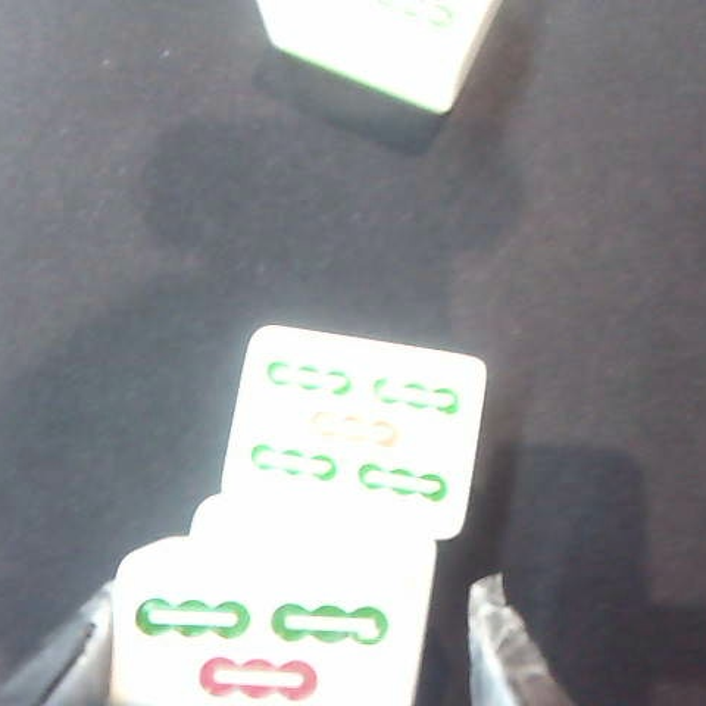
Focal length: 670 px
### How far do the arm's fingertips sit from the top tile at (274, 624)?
3 millimeters.

